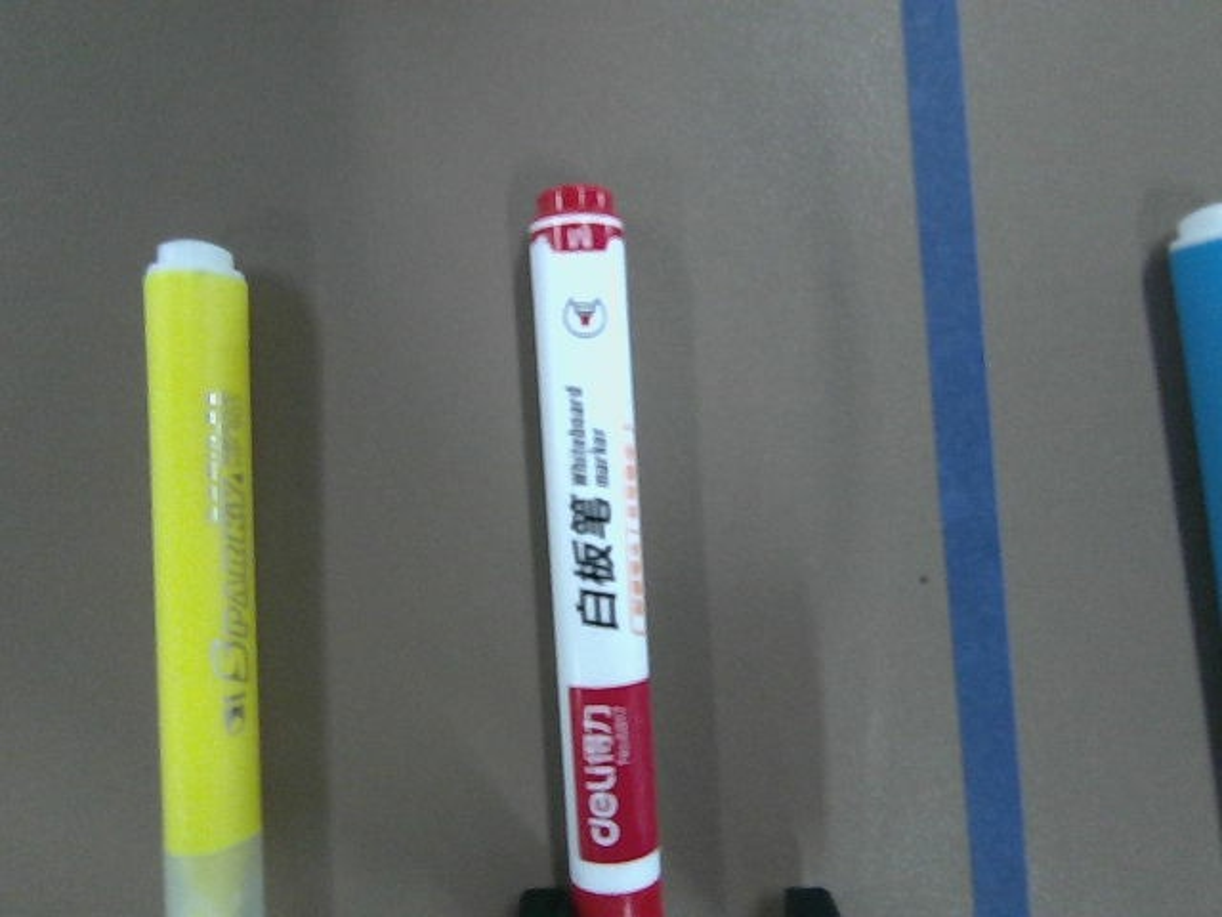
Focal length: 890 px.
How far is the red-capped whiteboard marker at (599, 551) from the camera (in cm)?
15.0
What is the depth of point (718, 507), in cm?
15.7
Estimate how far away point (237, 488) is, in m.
0.15
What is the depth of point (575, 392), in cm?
14.5
